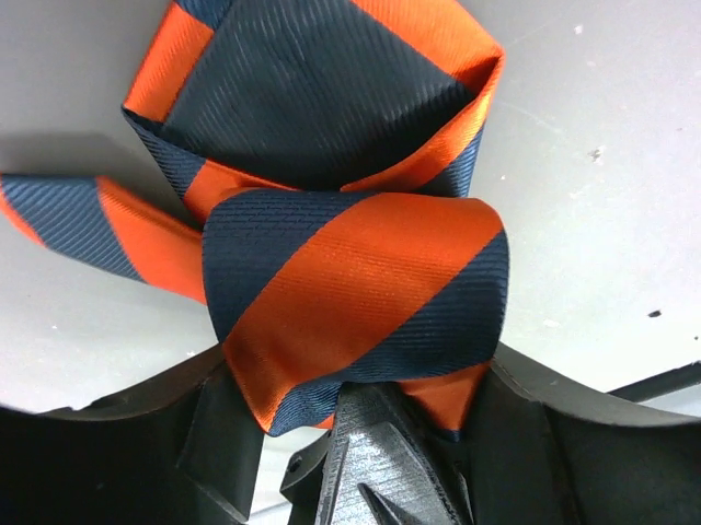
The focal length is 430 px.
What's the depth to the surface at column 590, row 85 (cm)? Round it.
9 cm
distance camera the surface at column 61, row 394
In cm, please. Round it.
19 cm
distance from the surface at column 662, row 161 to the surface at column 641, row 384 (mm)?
200 mm
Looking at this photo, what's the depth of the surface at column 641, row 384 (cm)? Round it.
25 cm
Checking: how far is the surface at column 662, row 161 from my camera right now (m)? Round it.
0.11 m
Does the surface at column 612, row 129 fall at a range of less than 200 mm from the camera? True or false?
true
